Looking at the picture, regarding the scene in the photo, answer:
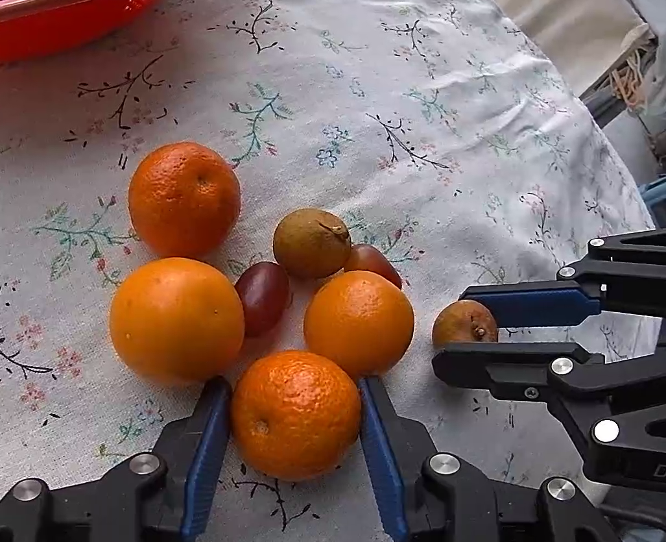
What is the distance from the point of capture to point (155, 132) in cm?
14.8

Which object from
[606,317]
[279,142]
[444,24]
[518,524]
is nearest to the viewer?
[518,524]

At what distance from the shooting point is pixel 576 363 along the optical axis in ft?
0.338

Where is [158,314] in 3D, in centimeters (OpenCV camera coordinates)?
(-4.4, 1.1, 9.5)

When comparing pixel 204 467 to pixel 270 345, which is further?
pixel 270 345

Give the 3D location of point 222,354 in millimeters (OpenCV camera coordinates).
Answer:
(-29, 22, 102)

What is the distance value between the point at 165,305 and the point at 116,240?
0.164 ft

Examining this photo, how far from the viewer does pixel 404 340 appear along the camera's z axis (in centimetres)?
13.1

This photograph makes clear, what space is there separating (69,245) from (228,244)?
0.060 m

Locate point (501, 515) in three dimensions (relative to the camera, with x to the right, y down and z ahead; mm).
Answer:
(37, 50, 67)

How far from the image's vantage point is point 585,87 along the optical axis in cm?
66.7

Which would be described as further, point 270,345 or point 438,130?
point 438,130

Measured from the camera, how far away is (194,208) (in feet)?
0.376

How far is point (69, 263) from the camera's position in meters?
0.118

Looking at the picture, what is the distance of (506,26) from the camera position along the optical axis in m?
0.340

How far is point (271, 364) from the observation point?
10.8 centimetres

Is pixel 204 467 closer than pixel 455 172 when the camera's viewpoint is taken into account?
Yes

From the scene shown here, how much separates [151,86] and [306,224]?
10.1 centimetres

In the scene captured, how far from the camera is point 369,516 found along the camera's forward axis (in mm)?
132

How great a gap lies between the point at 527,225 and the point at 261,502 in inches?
7.99

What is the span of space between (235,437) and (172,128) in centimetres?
12.4

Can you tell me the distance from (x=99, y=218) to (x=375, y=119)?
0.140 metres

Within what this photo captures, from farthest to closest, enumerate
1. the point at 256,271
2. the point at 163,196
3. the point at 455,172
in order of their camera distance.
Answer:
the point at 455,172, the point at 256,271, the point at 163,196
